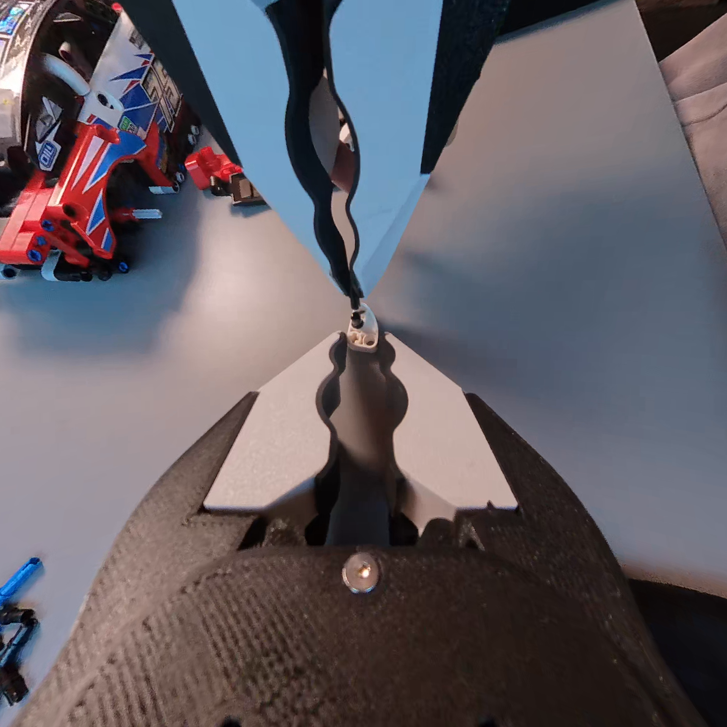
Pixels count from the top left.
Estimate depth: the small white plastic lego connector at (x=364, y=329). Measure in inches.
6.0 in
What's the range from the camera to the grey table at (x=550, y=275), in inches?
6.2 in
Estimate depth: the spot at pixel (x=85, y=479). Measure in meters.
0.150 m
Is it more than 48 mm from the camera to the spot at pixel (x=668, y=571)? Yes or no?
yes
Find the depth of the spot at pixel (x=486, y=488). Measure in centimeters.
6.8 cm
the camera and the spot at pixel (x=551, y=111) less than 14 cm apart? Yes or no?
no
